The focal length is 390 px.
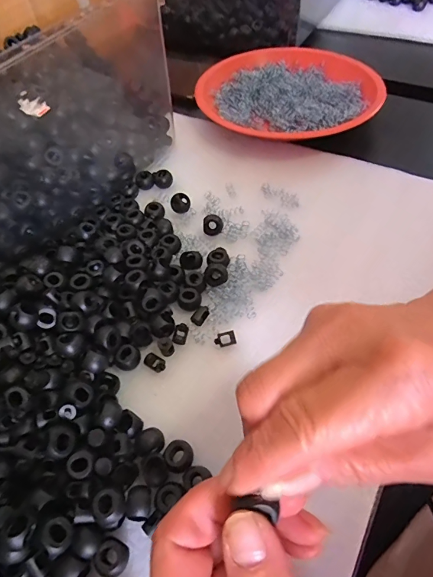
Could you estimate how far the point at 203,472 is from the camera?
0.221 meters

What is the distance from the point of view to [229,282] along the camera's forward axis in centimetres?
29.8

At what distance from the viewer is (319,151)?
386mm

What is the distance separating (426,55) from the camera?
0.530 m

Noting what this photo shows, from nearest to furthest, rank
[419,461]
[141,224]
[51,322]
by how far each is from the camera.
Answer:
[419,461]
[51,322]
[141,224]

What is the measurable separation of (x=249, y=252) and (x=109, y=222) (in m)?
0.124

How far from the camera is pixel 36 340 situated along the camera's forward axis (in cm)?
25.6

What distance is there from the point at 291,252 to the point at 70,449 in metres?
0.209

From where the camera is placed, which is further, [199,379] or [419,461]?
[199,379]

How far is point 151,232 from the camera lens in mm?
325

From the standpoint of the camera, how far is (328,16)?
0.574m

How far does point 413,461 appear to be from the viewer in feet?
0.445

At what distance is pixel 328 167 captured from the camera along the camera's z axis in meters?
0.372

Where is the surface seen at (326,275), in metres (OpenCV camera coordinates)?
(0.086, -0.010, 0.304)

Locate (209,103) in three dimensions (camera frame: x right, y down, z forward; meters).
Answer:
(-0.008, -0.196, 0.413)

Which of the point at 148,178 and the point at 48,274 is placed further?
the point at 148,178

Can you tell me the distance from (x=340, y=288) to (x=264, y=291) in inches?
2.29

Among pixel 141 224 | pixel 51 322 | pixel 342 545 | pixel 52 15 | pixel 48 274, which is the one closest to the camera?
pixel 342 545

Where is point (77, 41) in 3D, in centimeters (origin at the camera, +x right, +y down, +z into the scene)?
(-13.6, -24.1, 38.0)

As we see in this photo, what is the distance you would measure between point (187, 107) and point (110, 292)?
0.280 m

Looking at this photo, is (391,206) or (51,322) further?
(391,206)

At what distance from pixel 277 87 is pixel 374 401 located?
1.335 ft

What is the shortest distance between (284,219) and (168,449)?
20.5cm
